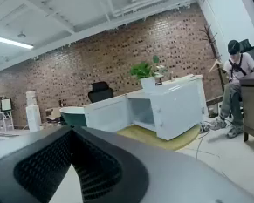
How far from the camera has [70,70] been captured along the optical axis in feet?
11.123

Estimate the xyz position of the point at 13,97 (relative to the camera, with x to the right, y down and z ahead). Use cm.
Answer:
(-404.4, 8.0, 368.3)

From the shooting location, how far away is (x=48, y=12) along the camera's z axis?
190.4 cm

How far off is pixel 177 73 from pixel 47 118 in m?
3.539

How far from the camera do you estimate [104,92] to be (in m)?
2.397

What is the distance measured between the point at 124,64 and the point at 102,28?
3.749 feet

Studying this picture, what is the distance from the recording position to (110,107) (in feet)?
3.266

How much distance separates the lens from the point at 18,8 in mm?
1489

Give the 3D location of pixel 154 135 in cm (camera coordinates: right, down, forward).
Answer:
(17.1, 20.4, 85.9)

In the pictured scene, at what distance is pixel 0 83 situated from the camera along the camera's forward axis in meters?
3.545

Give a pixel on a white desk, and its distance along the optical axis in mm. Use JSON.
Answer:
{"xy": [176, 105], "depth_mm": 748}

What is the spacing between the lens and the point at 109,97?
8.019 feet

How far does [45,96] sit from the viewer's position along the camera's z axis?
3571mm

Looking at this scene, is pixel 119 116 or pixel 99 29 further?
pixel 99 29

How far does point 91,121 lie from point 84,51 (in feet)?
9.697

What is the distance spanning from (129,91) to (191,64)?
1.612 meters

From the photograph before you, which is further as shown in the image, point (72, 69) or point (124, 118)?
point (72, 69)

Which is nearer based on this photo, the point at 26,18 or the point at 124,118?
the point at 124,118
